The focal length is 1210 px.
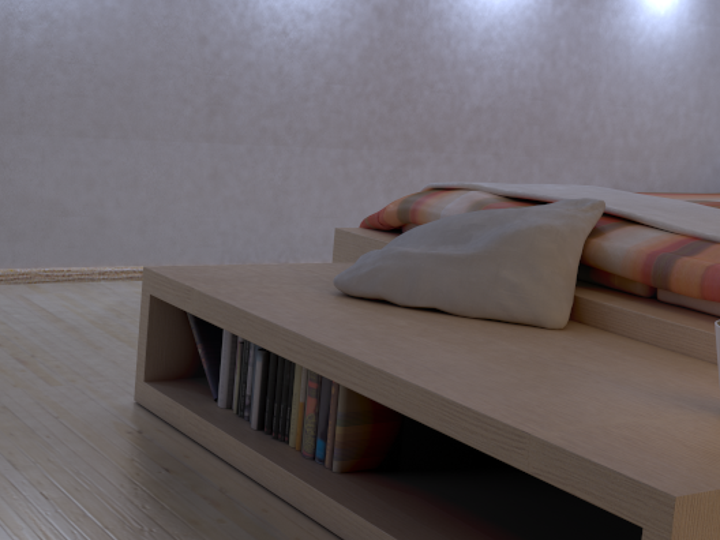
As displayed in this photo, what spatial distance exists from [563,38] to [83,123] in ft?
7.03

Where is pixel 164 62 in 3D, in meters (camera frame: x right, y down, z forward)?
(-0.66, -0.70, 4.04)

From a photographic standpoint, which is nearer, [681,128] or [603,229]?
[603,229]

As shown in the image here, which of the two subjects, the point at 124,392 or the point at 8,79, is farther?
the point at 8,79

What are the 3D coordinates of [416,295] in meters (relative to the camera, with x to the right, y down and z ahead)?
(0.11, 0.05, 2.43)

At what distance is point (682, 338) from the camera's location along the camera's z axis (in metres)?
2.25

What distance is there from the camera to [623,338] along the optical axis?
2.34m

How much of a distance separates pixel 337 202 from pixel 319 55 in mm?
558

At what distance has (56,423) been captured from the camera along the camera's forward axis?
2.49 meters

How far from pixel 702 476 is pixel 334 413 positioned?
2.62 ft

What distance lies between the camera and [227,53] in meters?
4.17

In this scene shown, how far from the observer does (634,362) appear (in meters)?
2.15

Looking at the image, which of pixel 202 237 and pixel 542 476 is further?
pixel 202 237

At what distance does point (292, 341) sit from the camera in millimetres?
2141

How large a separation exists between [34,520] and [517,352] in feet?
2.82

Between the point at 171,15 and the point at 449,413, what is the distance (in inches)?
102

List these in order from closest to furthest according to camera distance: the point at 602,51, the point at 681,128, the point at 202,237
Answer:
the point at 202,237
the point at 602,51
the point at 681,128

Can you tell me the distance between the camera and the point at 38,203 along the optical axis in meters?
3.88

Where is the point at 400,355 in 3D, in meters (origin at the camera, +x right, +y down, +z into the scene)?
(0.07, 0.14, 2.04)

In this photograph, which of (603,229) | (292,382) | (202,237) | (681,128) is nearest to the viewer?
(292,382)

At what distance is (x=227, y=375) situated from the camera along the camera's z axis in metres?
2.50

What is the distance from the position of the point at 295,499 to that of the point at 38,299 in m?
1.78

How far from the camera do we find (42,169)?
387cm
